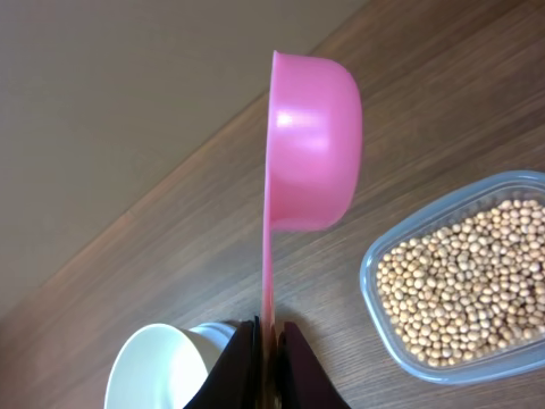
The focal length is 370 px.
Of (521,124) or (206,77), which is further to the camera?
(206,77)

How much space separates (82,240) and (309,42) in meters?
0.54

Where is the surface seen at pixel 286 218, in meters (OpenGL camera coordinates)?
(0.004, -0.004, -0.105)

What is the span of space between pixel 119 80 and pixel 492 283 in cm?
43.7

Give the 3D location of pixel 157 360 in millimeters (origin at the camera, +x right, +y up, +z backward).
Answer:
(-135, -183, -428)

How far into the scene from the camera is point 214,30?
0.42m

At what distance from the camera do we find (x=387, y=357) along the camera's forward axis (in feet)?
1.12

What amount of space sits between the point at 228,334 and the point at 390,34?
0.39m

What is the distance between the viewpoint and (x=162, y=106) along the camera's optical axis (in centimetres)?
49.1

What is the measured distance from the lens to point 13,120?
17.32 inches

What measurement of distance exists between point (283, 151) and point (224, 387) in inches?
2.26

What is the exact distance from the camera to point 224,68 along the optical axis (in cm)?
47.3

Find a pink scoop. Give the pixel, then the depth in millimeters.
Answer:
[307, 143], 96 millimeters

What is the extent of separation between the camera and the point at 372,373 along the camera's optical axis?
0.35 metres

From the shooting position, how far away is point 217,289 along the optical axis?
0.49 meters

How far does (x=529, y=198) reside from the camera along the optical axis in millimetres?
265

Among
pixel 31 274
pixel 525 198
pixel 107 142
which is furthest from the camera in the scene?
pixel 31 274

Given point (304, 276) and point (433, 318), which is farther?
point (304, 276)
